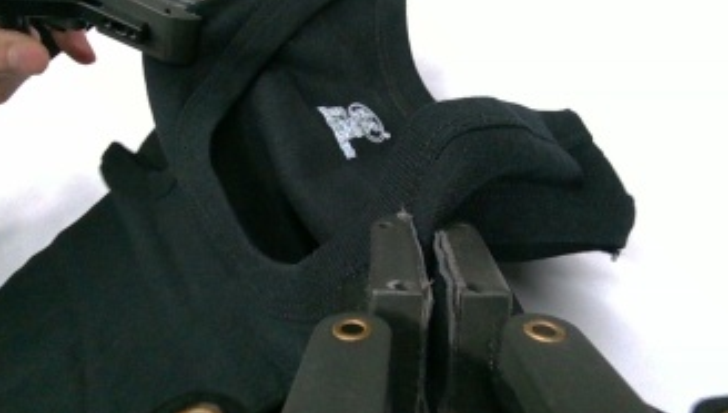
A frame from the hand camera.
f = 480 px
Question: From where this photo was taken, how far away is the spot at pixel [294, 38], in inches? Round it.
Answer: 8

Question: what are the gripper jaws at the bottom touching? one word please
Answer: shirt

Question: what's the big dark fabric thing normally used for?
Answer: wearing on the upper body

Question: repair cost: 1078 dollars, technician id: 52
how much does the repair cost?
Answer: the repair costs 1078 dollars.

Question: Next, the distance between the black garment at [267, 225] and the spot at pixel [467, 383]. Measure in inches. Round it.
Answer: 6

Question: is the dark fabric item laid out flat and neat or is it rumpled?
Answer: it's rumpled, with the fabric bunched and folded over.

